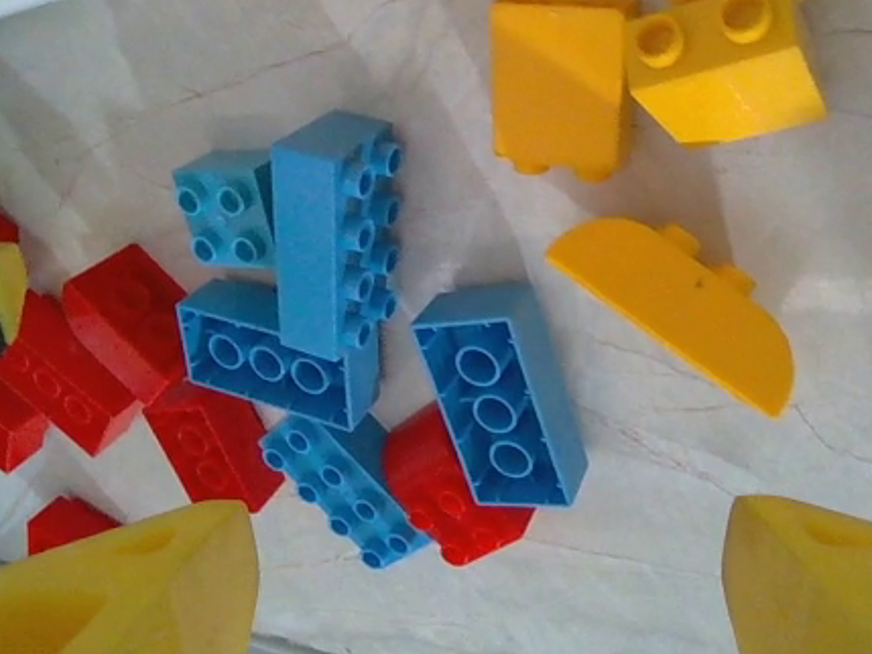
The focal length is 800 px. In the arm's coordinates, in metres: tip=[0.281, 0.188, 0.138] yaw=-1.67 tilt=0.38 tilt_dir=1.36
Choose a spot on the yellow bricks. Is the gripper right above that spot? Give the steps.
Yellow bricks: pixel (728, 53)
Spot straight below the gripper: (652, 221)
Gap right in the image ≈ 0.014 m
Gap up in the image ≈ 0.041 m
Image right, in the arm's axes = (cos(yaw), sin(yaw)) = (cos(-1.67), sin(-1.67)) = (-0.099, -0.995)
Image up, in the arm's axes = (-sin(yaw), cos(yaw)) = (0.995, -0.099)
Move = gap right × image right + gap up × image up = 0.014 × (-0.099, -0.995) + 0.041 × (0.995, -0.099) = (0.039, -0.018) m
Goal = tip + move = (0.281, 0.188) + (0.039, -0.018) = (0.320, 0.170) m
Distance to move = √(0.039² + (-0.018)²) = 0.043 m
Lined up (within 0.02 m)? 0.043 ≥ 0.02, so no
